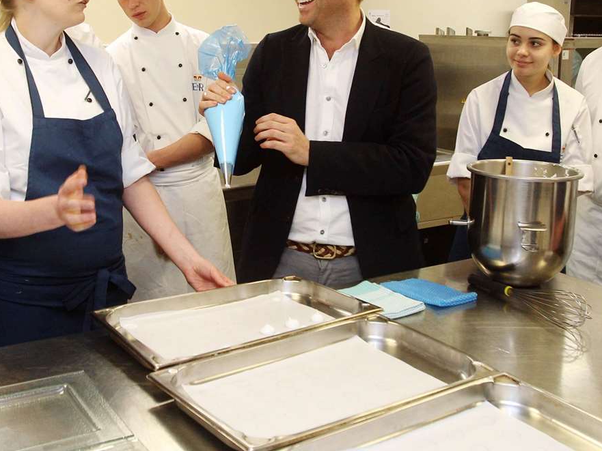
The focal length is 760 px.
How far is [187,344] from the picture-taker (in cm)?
166

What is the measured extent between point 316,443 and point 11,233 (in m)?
0.99

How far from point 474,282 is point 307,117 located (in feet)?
2.70

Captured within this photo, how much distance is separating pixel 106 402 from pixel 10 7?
1240 mm

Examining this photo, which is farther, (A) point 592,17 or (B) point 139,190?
(A) point 592,17

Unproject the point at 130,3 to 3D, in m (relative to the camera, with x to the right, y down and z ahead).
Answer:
(-0.77, -1.00, 3.37)

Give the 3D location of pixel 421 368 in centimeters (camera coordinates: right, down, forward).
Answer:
(25, 30, 161)

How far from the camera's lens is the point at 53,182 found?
6.58 ft

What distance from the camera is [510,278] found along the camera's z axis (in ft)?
6.85

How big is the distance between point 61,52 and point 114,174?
0.37m

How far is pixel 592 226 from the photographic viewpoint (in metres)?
3.53

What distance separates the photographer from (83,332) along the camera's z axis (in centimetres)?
176

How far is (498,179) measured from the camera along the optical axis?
1994 mm

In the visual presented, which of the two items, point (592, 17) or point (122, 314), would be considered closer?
point (122, 314)

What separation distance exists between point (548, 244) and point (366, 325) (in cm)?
59

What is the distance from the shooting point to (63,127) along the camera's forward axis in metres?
2.01

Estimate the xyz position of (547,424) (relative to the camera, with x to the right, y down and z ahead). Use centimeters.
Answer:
(43, 35, 136)

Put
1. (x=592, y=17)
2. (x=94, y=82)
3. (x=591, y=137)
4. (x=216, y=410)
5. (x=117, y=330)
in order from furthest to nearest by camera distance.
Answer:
1. (x=592, y=17)
2. (x=591, y=137)
3. (x=94, y=82)
4. (x=117, y=330)
5. (x=216, y=410)

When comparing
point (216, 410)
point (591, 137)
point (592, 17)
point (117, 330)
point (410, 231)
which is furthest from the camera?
point (592, 17)

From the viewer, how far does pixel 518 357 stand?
66.0 inches

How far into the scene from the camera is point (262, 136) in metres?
2.23

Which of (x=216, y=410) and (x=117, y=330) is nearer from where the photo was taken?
(x=216, y=410)

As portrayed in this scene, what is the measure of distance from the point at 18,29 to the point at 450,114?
12.3ft
